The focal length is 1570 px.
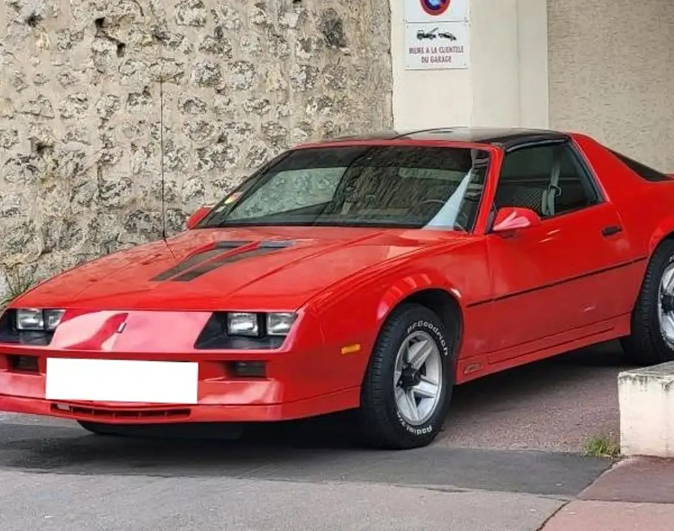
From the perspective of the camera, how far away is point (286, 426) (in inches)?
304

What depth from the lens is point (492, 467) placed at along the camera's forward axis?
670cm

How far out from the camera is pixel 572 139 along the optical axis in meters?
8.75

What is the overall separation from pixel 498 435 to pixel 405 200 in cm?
129

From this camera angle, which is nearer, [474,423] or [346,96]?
[474,423]

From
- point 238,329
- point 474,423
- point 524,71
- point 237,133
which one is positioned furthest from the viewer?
point 524,71

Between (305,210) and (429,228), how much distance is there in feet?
2.45

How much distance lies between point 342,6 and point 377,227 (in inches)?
232

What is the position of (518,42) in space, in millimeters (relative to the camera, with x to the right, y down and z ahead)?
(1683, -2070, 14565)

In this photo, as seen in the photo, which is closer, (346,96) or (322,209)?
(322,209)

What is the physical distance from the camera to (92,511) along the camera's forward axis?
240 inches

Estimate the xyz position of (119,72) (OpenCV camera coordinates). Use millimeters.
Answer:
(-1498, -1327, 10854)

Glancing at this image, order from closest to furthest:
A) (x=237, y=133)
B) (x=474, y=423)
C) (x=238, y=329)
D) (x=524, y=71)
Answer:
(x=238, y=329)
(x=474, y=423)
(x=237, y=133)
(x=524, y=71)

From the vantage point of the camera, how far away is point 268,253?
720 centimetres

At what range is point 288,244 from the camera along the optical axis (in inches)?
290

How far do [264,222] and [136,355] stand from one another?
1.69m

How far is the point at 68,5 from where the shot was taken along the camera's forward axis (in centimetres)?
1049

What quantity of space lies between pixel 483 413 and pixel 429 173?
1253mm

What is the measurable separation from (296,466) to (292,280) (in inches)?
32.2

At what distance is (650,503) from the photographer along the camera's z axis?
5908 millimetres

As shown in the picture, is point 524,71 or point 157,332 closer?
point 157,332

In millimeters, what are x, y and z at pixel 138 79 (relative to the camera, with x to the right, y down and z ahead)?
(-1382, -1298, 10992)

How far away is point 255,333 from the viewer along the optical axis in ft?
21.4
